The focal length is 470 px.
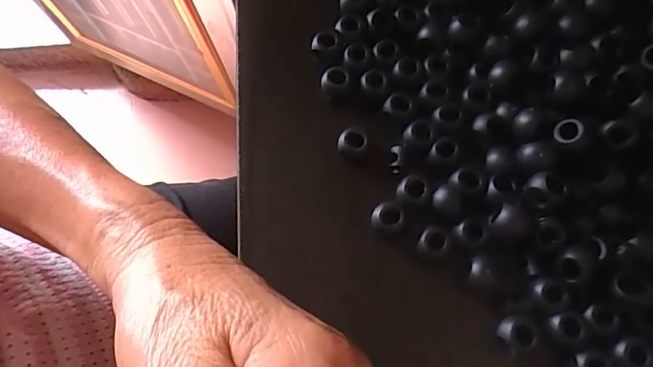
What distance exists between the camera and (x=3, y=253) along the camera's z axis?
0.295 meters

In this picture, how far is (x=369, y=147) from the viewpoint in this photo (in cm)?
21.6

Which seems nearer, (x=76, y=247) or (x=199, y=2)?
(x=76, y=247)

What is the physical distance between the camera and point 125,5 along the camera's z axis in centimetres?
72.6

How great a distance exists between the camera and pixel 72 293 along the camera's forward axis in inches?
11.80

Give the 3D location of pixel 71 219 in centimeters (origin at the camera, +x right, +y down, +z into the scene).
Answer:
(-9.8, 1.4, 18.1)

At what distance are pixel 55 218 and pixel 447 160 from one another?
163 millimetres

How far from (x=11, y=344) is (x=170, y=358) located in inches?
7.06

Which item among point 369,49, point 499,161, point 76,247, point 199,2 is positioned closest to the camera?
point 76,247

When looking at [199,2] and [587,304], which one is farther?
[199,2]

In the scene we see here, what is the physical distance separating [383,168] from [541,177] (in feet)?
0.214

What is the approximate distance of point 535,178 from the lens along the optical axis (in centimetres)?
18.8

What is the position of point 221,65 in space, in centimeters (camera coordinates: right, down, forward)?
(-16.5, -18.5, 74.0)

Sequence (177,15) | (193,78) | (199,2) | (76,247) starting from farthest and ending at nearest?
(193,78), (177,15), (199,2), (76,247)

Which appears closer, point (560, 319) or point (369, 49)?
point (560, 319)

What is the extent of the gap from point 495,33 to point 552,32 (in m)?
0.024

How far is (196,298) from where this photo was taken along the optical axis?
0.450 feet

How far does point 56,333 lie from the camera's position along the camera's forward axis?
0.273 m

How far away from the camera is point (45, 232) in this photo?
0.190 metres

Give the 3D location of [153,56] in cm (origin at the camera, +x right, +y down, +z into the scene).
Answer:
(-31.5, -23.1, 86.2)

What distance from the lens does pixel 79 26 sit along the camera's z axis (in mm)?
888

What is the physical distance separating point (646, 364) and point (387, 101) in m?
0.145

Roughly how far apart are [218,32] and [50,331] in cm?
46.6
